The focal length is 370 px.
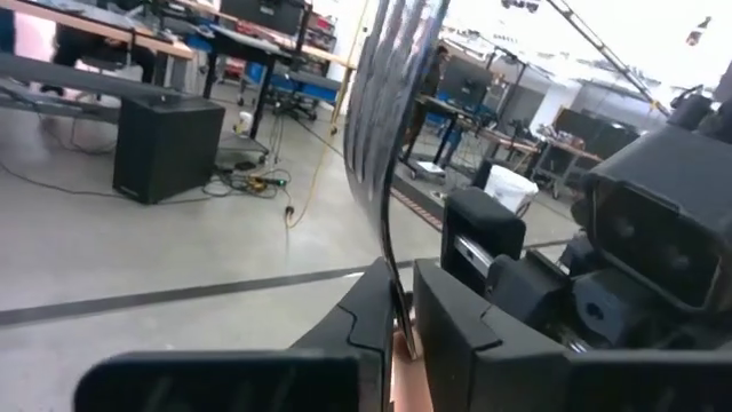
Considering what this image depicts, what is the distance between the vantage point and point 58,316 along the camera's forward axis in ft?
4.357

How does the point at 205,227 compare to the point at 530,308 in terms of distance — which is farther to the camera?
the point at 205,227

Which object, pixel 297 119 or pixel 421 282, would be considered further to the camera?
pixel 297 119

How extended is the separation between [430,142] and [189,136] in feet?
13.811

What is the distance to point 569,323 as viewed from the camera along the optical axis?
0.155 m

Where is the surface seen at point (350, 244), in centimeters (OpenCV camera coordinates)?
(-13.3, 24.7, 263.8)

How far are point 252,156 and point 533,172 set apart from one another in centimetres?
410.4

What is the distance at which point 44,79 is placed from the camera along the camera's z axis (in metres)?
1.951

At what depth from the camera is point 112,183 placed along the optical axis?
2.143 meters

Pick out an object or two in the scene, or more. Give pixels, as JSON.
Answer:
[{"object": "orange handle", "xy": [398, 341]}, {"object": "metal tines", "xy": [383, 103]}]

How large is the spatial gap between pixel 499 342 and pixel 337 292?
2.067m

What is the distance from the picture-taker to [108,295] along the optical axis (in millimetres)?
1488

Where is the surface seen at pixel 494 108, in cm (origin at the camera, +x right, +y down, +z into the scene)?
(176.9, -142.9, 521.0)

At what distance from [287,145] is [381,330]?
4.122m

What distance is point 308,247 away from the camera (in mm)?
2402

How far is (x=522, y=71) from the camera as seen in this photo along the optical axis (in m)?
5.103

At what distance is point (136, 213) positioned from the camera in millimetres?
2050

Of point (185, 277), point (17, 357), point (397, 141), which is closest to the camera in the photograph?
point (397, 141)
